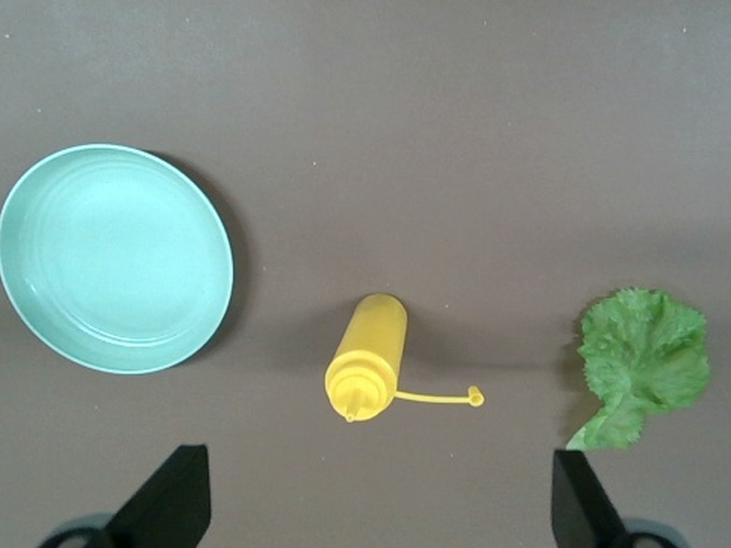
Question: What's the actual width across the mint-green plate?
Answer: roughly 197 millimeters

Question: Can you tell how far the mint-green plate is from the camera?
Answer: About 502 millimeters from the camera.

